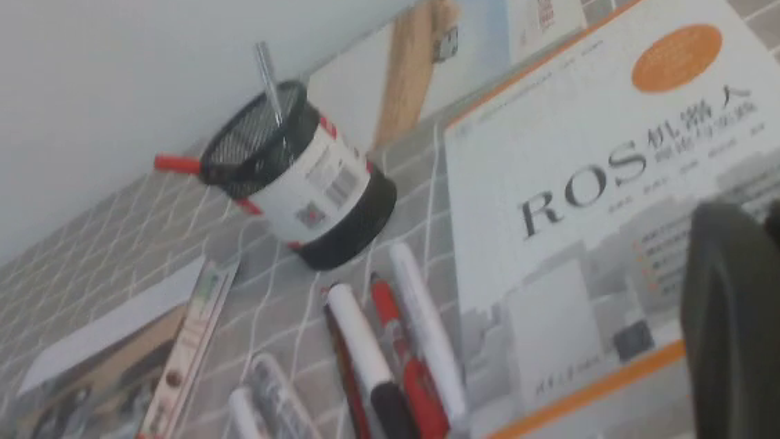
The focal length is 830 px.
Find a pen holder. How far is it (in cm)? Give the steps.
Pixel: (293, 177)
Edges: (235, 114), (366, 246)
Span in the image = √((366 − 235)² + (246 − 114)²) = 186 px
Physical span ≈ 12.3 cm
Distance = focal length × physical span / span in the image = 830 × 12.3 / 186 = 54.9 cm
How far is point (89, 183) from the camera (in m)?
0.98
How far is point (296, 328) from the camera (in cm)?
51.5
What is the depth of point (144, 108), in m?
0.91
